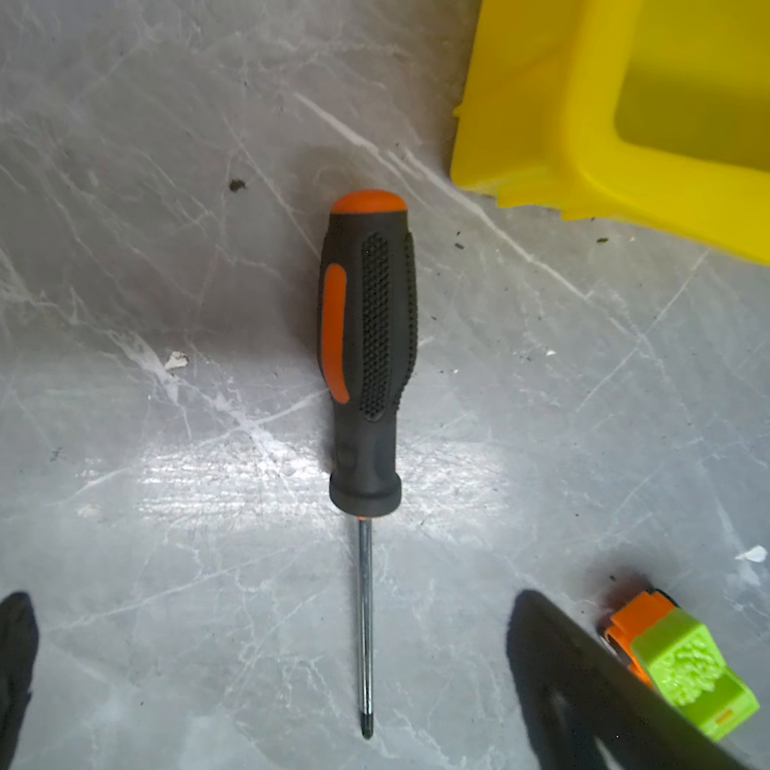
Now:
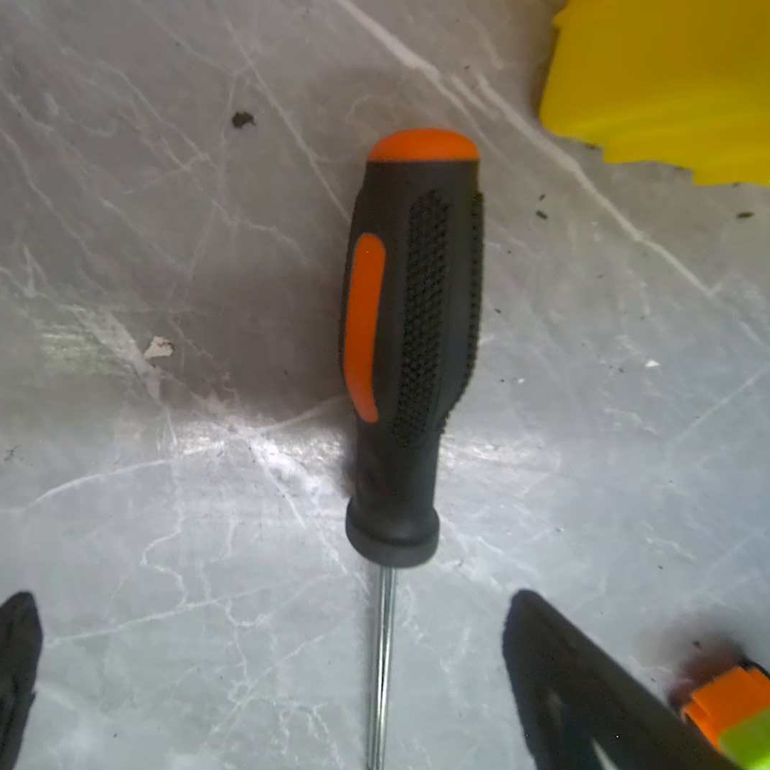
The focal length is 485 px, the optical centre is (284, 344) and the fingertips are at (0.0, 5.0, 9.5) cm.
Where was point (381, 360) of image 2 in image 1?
[348, 354]
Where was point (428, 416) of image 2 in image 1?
[385, 394]
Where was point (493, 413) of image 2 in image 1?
[437, 397]
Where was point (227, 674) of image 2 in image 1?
[237, 637]
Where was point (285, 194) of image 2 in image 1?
[270, 238]
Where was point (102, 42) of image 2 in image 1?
[131, 134]
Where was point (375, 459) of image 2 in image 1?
[349, 431]
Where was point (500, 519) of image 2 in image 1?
[450, 483]
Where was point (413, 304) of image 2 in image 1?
[368, 312]
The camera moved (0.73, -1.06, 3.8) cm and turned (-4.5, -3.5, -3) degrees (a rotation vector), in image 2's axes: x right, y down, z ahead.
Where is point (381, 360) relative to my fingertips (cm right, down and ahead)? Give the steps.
Match in image 1: (348, 354)
Lens distortion: small
With the camera's turn undone = (348, 354) rotated by (4.5, 3.5, 3) degrees = (379, 320)
Disparity in y = 320 - 360 = -40 px
Pixels from centre = 320 - 344 = -24 px
Depth = (focal length · move down - pixels from centre · move ahead) / disparity = (485 · (-1.06) - (-24) · 3.8) / (-40) = (-514.1 - (-91.2)) / (-40) = -422.9 / (-40) = 10.6 cm
Right of the camera = (x - centre x) · depth / focal length = (381 - 284) · 10.6 / 485 = 2.1 cm
Down from the camera = (y - centre y) · depth / focal length = (360 - 344) · 10.6 / 485 = 0.3 cm
Offset = (right, down, depth) - fingertips = (2.1, 0.3, 10.6) - (0.0, 5.0, 9.5) = (2.1, -4.7, 1.1) cm
Between the fingers? no
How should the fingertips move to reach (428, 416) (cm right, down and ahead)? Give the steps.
Match in image 1: (385, 394)
Lens distortion: small
With the camera's turn undone = (385, 394) rotated by (4.5, 3.5, 3) degrees = (414, 362)
Disparity in y = 362 - 416 = -54 px
Pixels from centre = 362 - 344 = 18 px
Depth = (focal length · move down - pixels from centre · move ahead) / disparity = (485 · (-1.06) - 18 · 3.8) / (-54) = (-514.1 - 68.4) / (-54) = -582.5 / (-54) = 10.8 cm
Right of the camera = (x - centre x) · depth / focal length = (428 - 284) · 10.8 / 485 = 3.2 cm
Down from the camera = (y - centre y) · depth / focal length = (416 - 344) · 10.8 / 485 = 1.6 cm
Offset = (right, down, depth) - fingertips = (3.2, 1.6, 10.8) - (0.0, 5.0, 9.5) = (3.2, -3.4, 1.3) cm
Between the fingers? no
